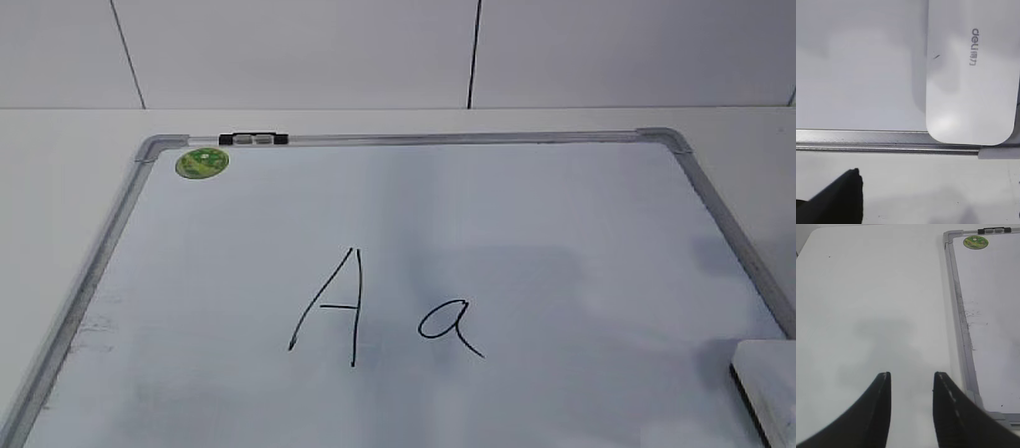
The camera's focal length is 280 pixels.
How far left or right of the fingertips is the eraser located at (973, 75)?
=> right 2.3 centimetres
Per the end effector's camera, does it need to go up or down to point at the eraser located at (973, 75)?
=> up
